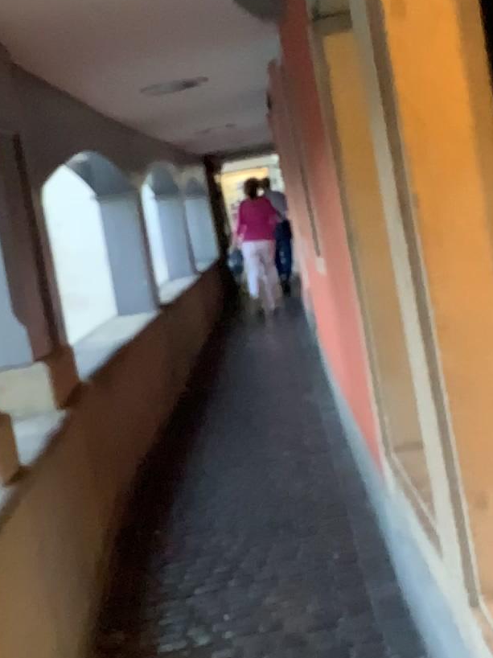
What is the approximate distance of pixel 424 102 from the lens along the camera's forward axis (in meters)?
2.44

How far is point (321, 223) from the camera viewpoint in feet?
14.2

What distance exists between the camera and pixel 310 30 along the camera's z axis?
160 inches

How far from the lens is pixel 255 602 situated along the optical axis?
14.8 ft

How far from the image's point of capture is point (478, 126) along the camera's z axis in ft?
8.06

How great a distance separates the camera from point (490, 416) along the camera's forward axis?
2.50 m

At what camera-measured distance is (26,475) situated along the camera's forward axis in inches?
158

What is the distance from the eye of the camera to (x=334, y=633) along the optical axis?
4.07 m
